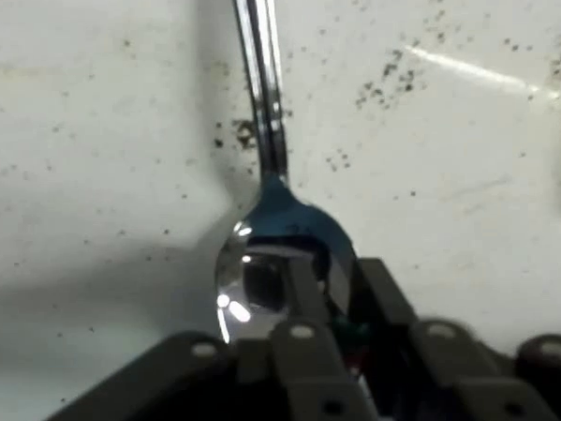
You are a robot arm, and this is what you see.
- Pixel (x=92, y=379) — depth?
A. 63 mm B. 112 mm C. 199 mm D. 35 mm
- C
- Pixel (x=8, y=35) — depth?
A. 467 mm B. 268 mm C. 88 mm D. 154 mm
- D
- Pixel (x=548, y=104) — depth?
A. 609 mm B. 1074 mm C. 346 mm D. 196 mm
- D
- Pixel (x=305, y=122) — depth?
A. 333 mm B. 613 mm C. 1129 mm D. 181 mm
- D
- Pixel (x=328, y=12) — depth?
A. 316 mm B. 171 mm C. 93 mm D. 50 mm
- B
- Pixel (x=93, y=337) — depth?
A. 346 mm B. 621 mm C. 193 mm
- C
